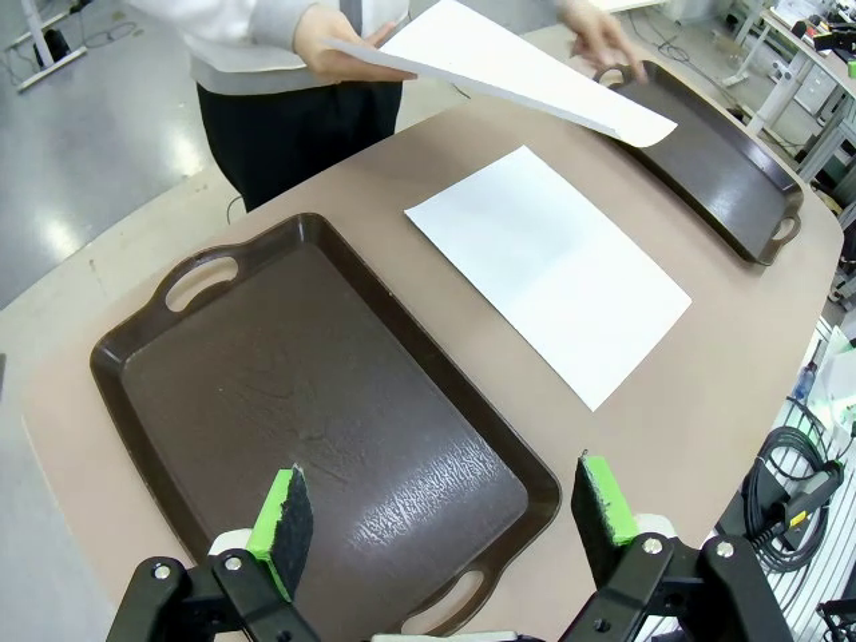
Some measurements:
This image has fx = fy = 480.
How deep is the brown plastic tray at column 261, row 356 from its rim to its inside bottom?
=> approx. 2.1 cm
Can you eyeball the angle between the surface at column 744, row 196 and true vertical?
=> approx. 89 degrees
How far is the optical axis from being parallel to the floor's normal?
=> approx. 27 degrees
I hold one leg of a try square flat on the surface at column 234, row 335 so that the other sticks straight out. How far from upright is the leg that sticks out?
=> approx. 0 degrees
